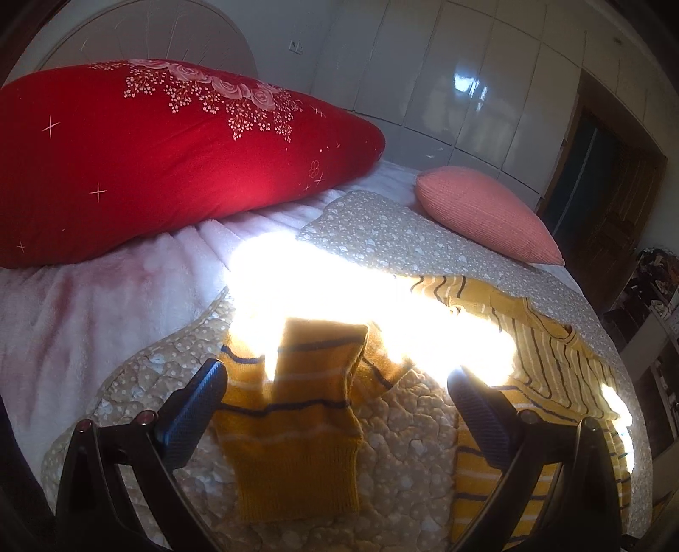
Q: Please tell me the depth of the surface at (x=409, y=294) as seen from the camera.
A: 32.7 centimetres
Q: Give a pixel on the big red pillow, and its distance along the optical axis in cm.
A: (x=161, y=153), 20.5 centimetres
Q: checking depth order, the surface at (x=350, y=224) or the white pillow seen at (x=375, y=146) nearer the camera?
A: Not found
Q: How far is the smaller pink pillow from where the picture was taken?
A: 49.7 centimetres
